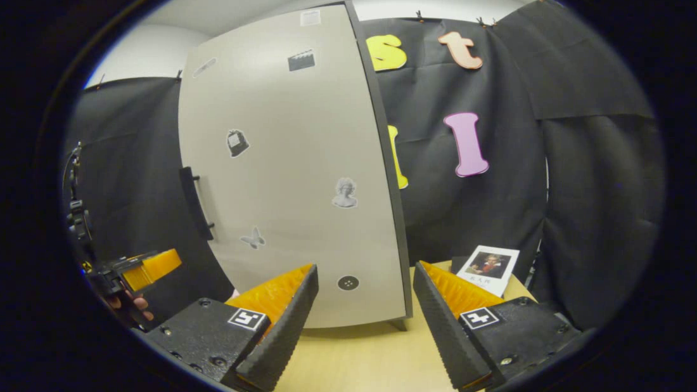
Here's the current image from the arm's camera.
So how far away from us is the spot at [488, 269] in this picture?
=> roughly 0.437 m
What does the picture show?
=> A gripper with two jaws faces a pale cabinet-like door decorated with small grey stickers, with dark curtains and colourful letters behind it.
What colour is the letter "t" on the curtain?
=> The letter "t" is orange-pink.
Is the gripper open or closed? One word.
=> Open
